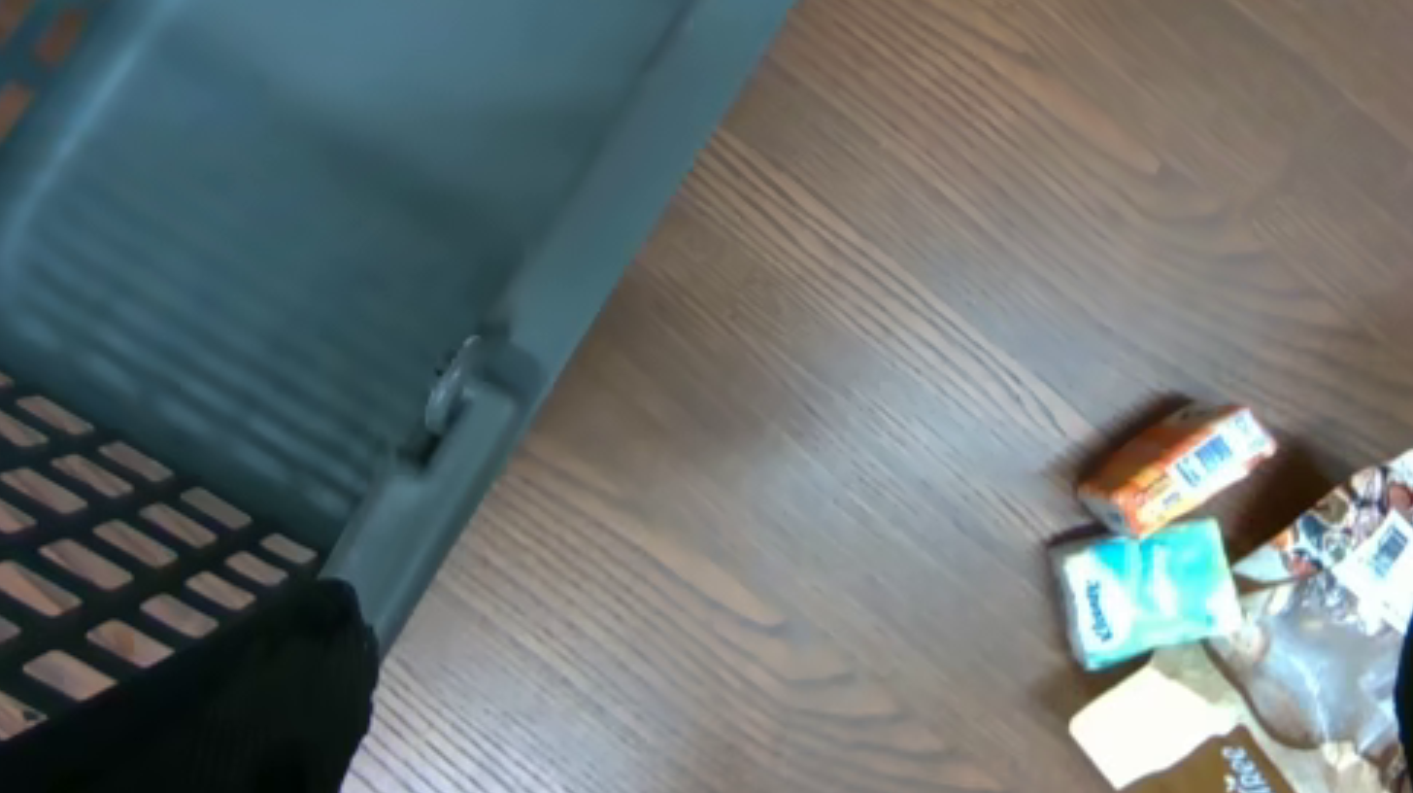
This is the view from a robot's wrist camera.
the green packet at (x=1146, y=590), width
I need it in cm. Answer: roughly 4.8 cm
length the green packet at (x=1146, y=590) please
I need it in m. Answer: roughly 0.075 m
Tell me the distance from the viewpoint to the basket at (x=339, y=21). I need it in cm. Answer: roughly 40.7 cm
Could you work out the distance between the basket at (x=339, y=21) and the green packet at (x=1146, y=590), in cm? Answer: roughly 43.5 cm
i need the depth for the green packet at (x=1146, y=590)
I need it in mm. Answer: roughly 425 mm
